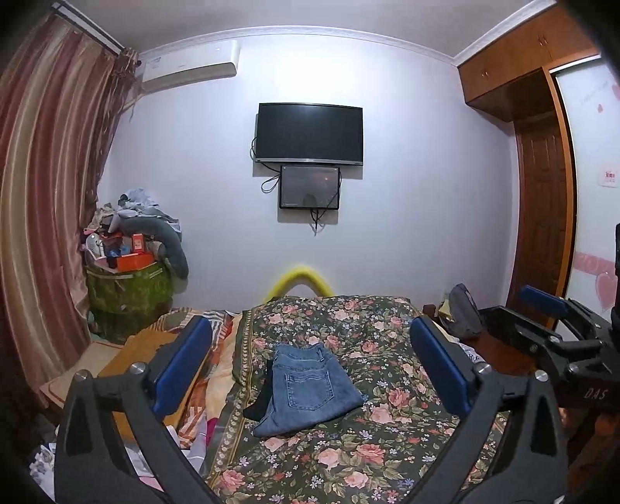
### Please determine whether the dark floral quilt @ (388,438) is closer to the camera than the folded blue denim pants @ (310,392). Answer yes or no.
yes

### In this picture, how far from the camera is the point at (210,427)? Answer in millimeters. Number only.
389

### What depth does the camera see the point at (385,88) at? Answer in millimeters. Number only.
1497

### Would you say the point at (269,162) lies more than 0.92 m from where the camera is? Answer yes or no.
yes

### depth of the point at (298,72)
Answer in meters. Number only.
1.435

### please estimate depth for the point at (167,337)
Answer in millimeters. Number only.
763

